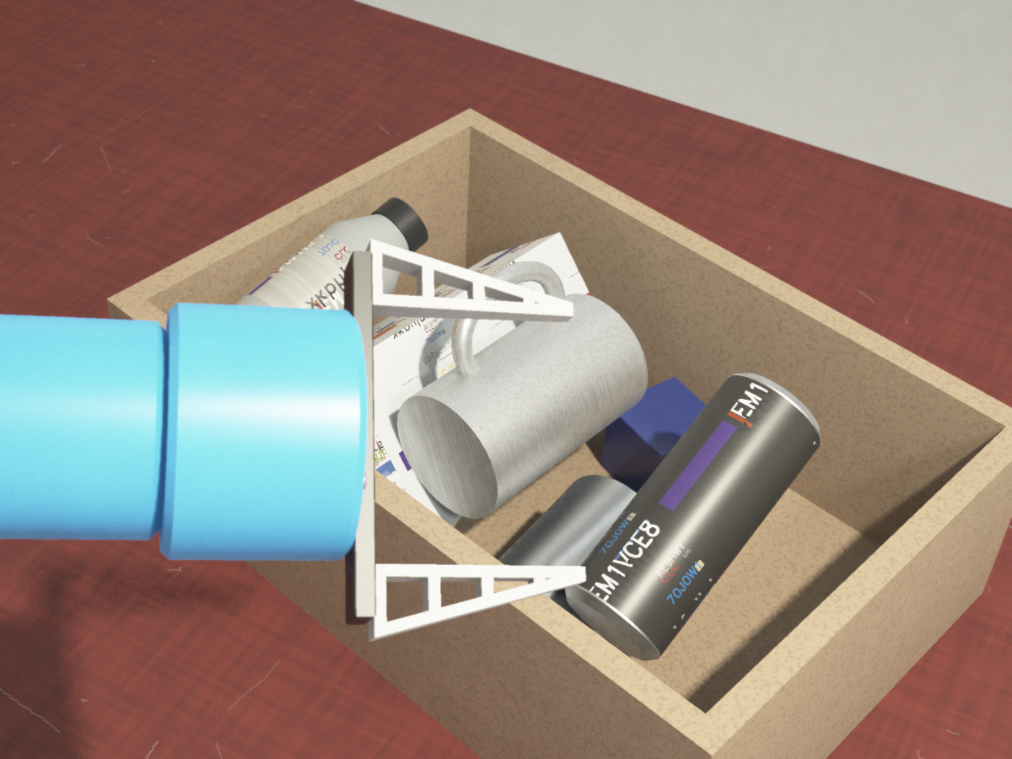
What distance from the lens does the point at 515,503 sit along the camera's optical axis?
849 millimetres

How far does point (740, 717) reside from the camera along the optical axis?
60.9 centimetres

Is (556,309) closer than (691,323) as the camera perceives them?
Yes

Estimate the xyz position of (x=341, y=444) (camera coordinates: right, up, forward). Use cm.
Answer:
(-4.3, -1.7, 40.6)

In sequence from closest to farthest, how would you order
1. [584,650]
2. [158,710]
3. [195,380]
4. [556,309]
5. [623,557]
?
[195,380] → [556,309] → [584,650] → [623,557] → [158,710]

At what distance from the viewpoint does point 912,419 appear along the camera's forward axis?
0.780m

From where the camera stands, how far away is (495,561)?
66.2cm

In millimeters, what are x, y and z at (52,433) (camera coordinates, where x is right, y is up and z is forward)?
(-114, -13, 394)

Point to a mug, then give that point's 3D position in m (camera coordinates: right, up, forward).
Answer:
(520, 399), at (0.007, -0.009, 0.732)

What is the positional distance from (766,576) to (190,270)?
338 mm

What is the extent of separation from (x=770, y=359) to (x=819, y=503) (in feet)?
0.291

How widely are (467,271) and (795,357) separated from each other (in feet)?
1.289

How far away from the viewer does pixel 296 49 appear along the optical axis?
1200mm

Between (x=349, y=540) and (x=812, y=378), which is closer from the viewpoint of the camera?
(x=349, y=540)

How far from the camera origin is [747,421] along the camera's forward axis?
2.314 ft

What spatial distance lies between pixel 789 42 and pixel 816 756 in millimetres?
1902

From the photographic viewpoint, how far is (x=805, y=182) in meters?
1.098

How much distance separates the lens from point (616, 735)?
637 millimetres
